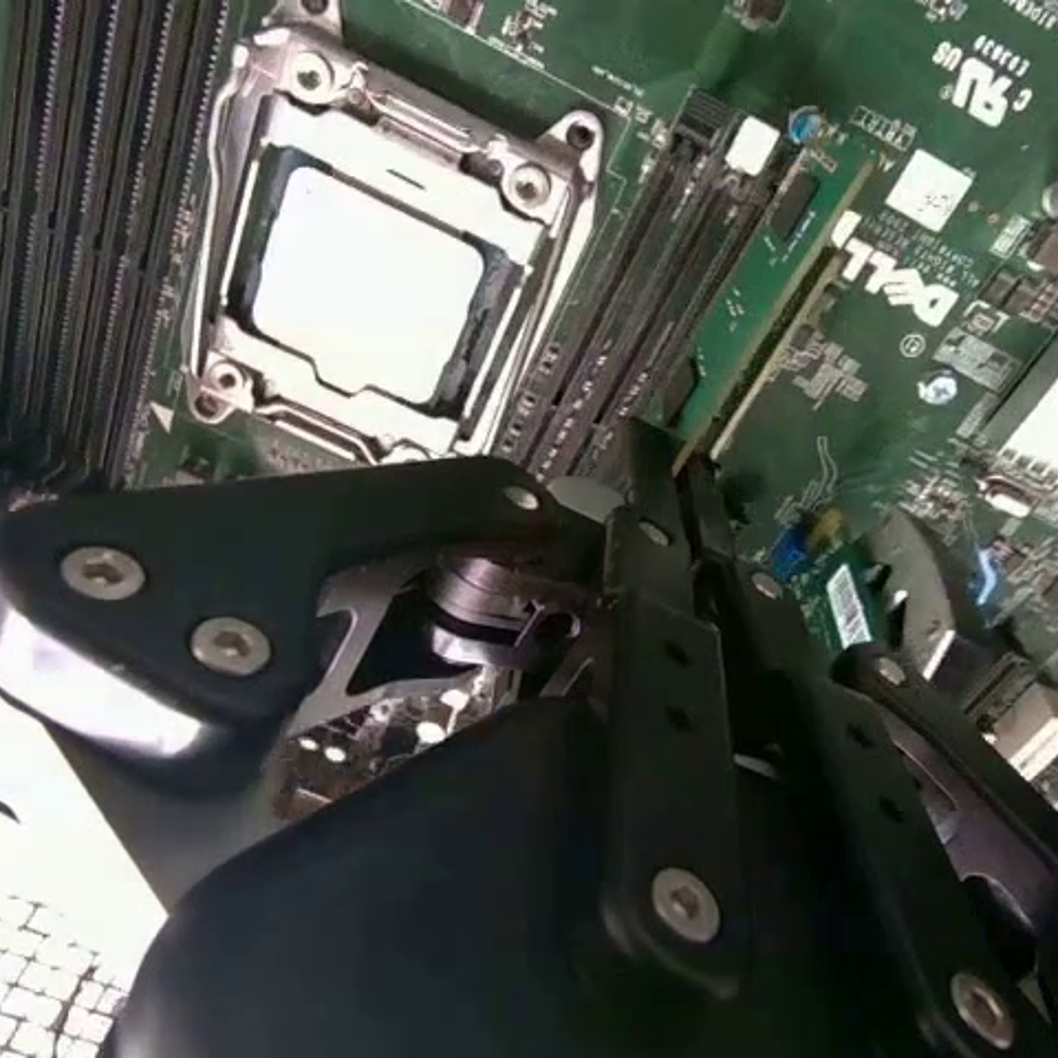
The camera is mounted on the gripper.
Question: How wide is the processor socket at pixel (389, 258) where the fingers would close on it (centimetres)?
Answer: The estimated width of the processor socket at pixel (389, 258) is 7.7 centimetres.

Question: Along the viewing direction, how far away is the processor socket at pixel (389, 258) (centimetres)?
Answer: The z-distance from the camera to the processor socket at pixel (389, 258) is 18.2 centimetres.

